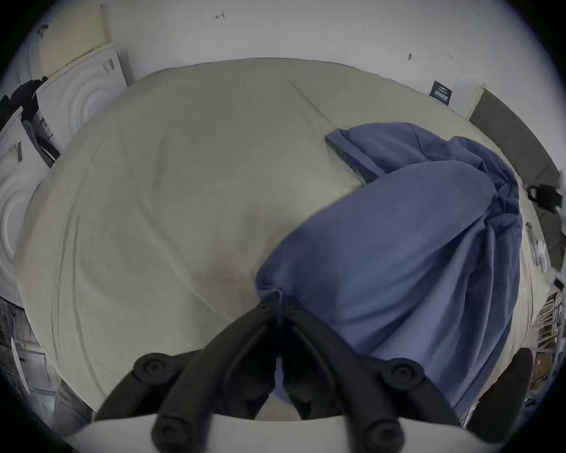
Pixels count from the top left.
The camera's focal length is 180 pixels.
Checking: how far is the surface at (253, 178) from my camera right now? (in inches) 6.3in
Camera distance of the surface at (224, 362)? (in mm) 49mm
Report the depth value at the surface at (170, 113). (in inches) 9.4in
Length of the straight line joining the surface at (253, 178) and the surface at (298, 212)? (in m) 0.054m
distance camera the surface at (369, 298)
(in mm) 117mm
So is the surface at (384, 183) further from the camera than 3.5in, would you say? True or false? true
